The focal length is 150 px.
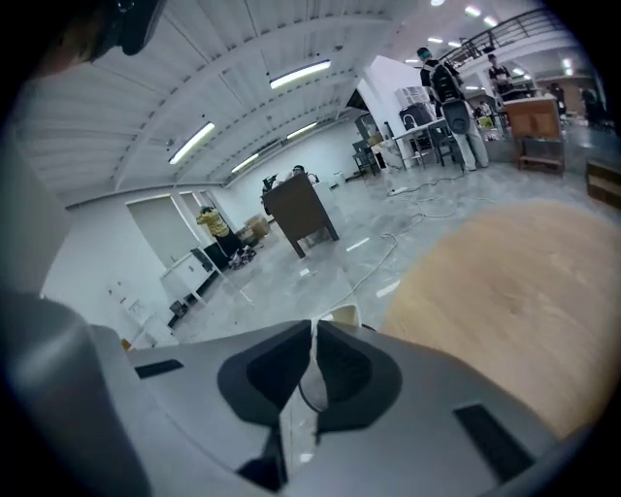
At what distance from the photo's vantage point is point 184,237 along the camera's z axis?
3.192m

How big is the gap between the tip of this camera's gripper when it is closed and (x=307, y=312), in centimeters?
81.3

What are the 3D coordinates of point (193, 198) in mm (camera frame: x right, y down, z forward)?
(-3907, -1662, 3828)

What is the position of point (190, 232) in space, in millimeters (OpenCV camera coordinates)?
(-3485, -488, 3414)

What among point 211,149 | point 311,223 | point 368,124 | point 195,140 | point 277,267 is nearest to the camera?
point 311,223

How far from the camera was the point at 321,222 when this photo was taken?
1.397 m

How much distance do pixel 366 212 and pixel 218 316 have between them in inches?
82.67

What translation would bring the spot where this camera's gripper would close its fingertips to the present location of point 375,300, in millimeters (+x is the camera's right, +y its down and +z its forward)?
(317, 201, 577)

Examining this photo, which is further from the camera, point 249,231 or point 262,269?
point 249,231

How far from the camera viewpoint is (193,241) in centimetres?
342.2

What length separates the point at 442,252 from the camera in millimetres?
180

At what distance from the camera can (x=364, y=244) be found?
1180 millimetres

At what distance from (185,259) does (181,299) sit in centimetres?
75.9

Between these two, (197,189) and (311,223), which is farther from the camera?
(197,189)

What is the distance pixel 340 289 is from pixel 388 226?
747 mm

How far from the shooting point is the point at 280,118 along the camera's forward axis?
3444mm

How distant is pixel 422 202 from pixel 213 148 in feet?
14.491

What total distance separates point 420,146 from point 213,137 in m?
4.725

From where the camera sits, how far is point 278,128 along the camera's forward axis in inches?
153.98

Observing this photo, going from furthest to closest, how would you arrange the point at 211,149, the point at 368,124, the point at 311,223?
the point at 368,124, the point at 211,149, the point at 311,223

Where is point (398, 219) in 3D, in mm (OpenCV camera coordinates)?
(766, -272, 1218)

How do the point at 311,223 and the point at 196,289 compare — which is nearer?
the point at 311,223

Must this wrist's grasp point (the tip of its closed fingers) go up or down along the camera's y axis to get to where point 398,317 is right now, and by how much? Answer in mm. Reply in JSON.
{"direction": "down", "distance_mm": 26}

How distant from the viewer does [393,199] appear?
1.681 meters

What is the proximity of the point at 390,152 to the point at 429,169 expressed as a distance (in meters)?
1.306

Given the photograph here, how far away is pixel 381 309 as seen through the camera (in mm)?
627

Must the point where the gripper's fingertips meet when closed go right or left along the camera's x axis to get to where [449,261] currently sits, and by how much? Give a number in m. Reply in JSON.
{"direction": "right", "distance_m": 0.196}
